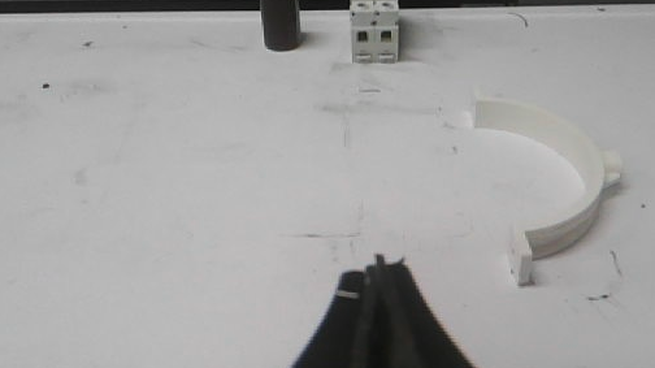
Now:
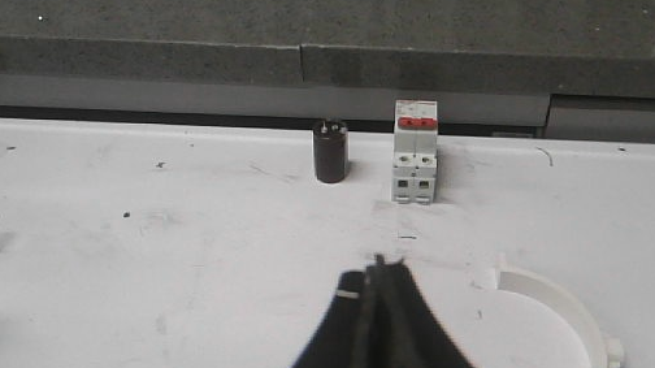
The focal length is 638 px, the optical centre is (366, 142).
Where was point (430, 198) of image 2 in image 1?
[395, 55]
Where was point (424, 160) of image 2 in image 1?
[385, 5]
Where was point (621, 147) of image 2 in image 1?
[601, 8]
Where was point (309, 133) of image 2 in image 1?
[259, 12]
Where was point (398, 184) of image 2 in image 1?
[357, 37]
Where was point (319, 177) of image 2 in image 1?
[268, 45]
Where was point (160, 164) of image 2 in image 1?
[87, 43]
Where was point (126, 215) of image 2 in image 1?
[45, 86]
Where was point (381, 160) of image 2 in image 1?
[338, 31]
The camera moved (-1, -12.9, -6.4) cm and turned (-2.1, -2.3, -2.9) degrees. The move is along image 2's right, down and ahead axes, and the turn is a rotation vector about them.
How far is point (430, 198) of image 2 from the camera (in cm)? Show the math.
Same point in image 1: (395, 55)
Lens distortion: small
With the camera's turn undone = (395, 55) rotated by (2.1, 2.3, 2.9) degrees = (426, 33)
Disparity in y = 33 - 198 = -165 px
Pixels from centre = 33 - 142 = -109 px
Depth = (focal length × move down - pixels from centre × move ahead) / disparity = (638 × (-12.9) - (-109) × (-6.4)) / (-165) = (-8230.2 - 697.6) / (-165) = -8927.8 / (-165) = 54.1 cm
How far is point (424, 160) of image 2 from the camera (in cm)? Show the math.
Same point in image 1: (385, 5)
Lens distortion: small
With the camera's turn undone = (385, 5) rotated by (2.1, 2.3, 2.9) degrees = (419, -18)
Disparity in y = -18 - 160 = -178 px
Pixels from centre = -18 - 142 = -160 px
Depth = (focal length × move down - pixels from centre × move ahead) / disparity = (638 × (-12.9) - (-160) × (-6.4)) / (-178) = (-8230.2 - 1024) / (-178) = -9254.2 / (-178) = 52.0 cm
